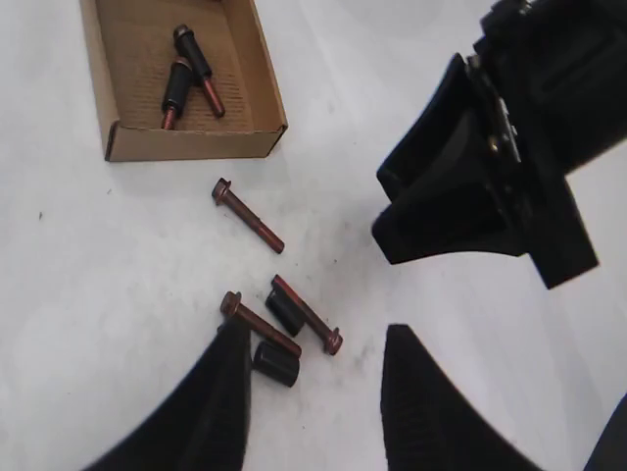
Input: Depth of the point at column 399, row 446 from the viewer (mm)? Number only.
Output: 101
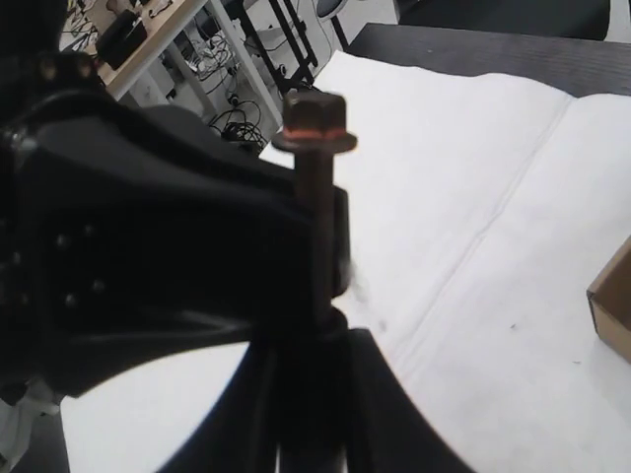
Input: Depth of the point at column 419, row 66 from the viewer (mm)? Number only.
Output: 658
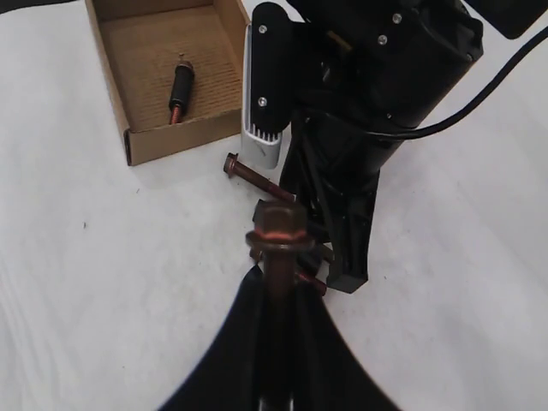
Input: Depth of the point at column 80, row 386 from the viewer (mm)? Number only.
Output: 284
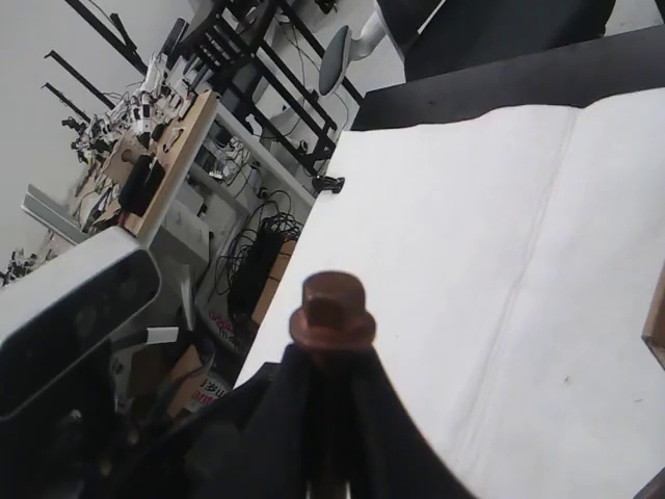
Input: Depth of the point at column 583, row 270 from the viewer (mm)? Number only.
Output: 417
